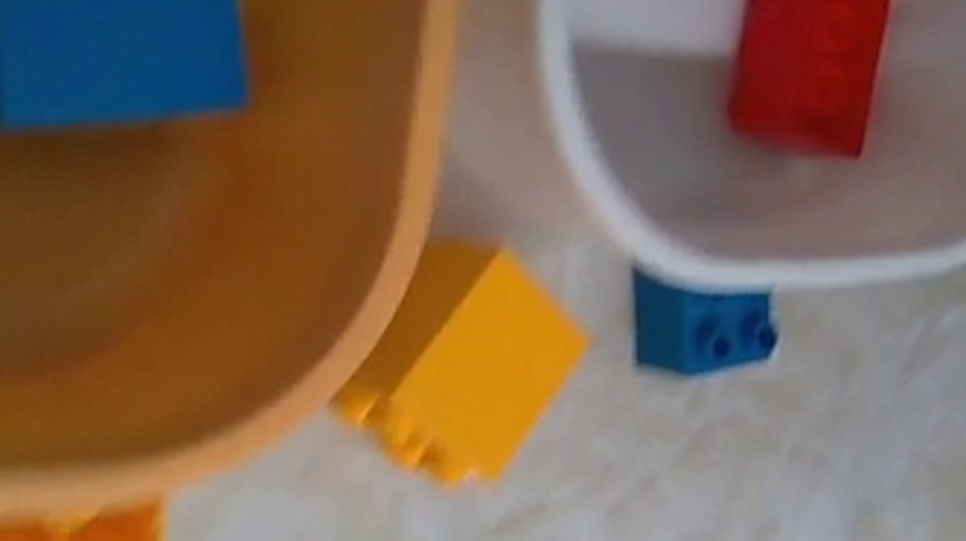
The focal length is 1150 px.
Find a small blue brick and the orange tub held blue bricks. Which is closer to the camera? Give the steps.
Small blue brick: pixel (702, 324), depth ≈ 28.2 cm
Orange tub held blue bricks: pixel (91, 13), depth ≈ 17.1 cm
Compare the depths: 17.1 < 28.2
Closer to the camera: orange tub held blue bricks
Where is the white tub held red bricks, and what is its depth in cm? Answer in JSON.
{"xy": [819, 13], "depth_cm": 29.3}
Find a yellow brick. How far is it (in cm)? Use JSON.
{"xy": [464, 356], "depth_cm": 22.4}
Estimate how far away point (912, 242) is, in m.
0.268
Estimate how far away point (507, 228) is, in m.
0.266
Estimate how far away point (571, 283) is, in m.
0.280
